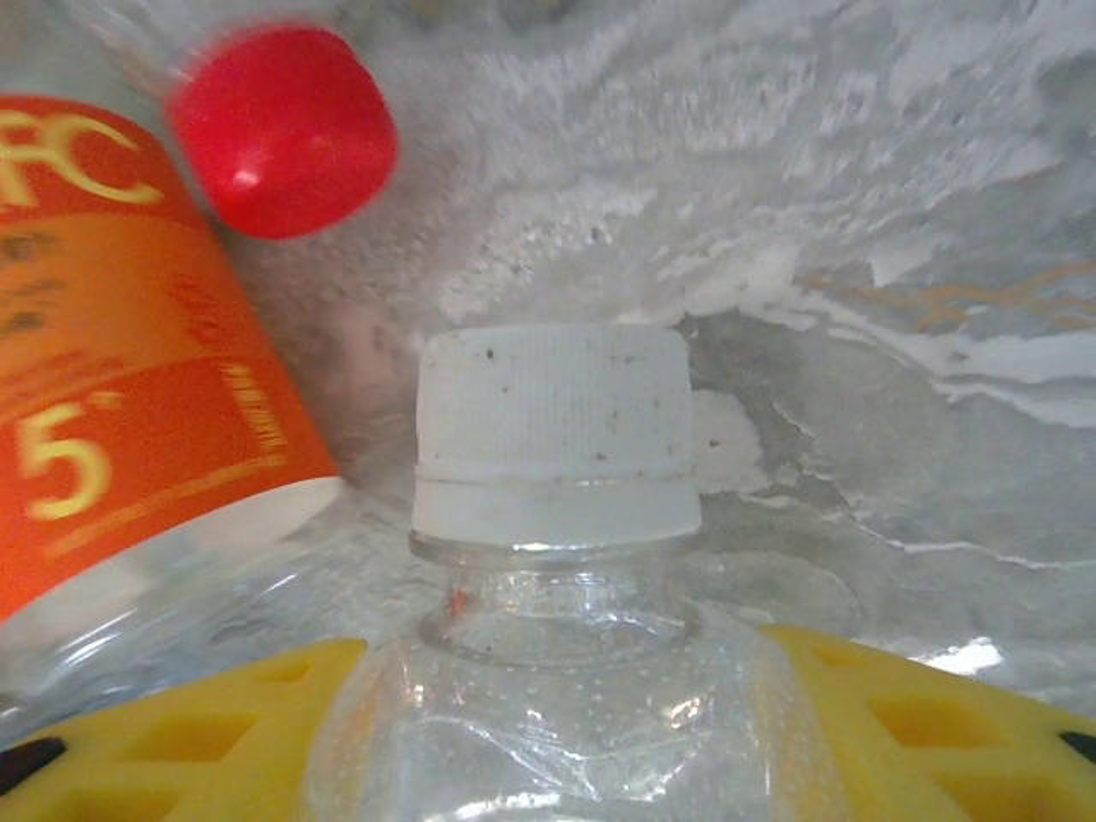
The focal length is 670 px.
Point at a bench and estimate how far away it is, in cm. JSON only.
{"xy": [891, 206], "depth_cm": 11.6}
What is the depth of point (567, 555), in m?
0.07
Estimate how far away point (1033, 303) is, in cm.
11.2
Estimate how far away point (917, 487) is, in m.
0.12
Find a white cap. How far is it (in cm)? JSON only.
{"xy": [555, 428], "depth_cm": 7.3}
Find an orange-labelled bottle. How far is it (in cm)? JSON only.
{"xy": [120, 341], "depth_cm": 10.4}
